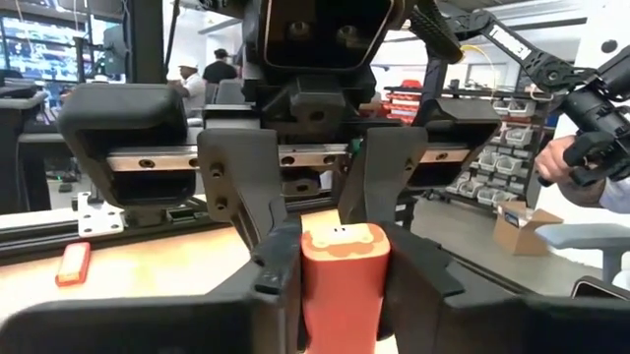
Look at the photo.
How far away does the point at column 393, row 150 sit from the point where this was shot? (in inches) Leave out the unit.
5.5
From the camera, how far is the point at column 0, row 199? (in inches) Leave out the unit.
31.2
hey which is further back, the point at column 152, row 258 or the point at column 271, row 202
point at column 152, row 258
What distance separates the point at column 152, row 258 from the point at column 271, row 202? (in inches) Leave out the unit.
14.0
what is distance of the point at column 101, row 103 to the camera
(in inches) Leave out the unit.
4.5
From the camera, how far is the point at column 360, row 254? (in inches) Leave out the unit.
3.3
What's the distance to the point at column 80, row 258 from the camera position? (in inches) Leave out the unit.
14.5
How much is the distance from the point at column 101, row 103 to the point at column 80, row 258? (in inches) Leave out the unit.
13.6
